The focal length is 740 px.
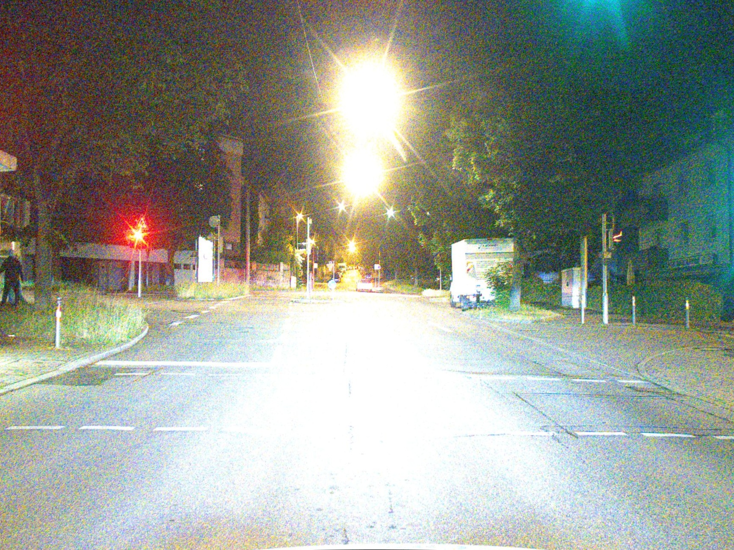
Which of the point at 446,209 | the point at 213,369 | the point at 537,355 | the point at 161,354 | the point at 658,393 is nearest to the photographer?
the point at 658,393

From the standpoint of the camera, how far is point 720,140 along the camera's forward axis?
1456 inches

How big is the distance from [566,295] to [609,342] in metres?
16.6

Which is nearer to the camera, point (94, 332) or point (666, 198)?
point (94, 332)

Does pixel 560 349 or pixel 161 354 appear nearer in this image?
pixel 161 354

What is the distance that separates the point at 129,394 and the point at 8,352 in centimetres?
498

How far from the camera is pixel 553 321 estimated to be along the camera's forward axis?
24.5m

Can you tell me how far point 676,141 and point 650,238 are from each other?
246 inches

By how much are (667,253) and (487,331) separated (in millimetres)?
26665

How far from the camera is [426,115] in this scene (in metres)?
43.6

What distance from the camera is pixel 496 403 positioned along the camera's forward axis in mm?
9044

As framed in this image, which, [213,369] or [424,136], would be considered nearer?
[213,369]

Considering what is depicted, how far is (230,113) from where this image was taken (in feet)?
74.7

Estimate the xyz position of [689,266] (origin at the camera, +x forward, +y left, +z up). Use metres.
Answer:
(41.15, -17.99, 0.48)

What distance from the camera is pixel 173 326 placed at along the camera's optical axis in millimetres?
20956

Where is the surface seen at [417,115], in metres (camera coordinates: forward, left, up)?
(43.19, -2.96, 8.90)

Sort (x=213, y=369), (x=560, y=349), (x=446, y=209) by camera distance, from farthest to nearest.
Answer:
(x=446, y=209) → (x=560, y=349) → (x=213, y=369)

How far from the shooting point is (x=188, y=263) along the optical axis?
63.8 m

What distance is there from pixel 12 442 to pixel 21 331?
10048mm

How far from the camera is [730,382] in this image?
430 inches

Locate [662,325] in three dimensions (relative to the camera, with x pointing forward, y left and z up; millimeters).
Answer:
(22551, -9000, -1465)

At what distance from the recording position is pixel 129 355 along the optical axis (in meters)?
13.8

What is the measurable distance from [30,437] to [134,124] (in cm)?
1656
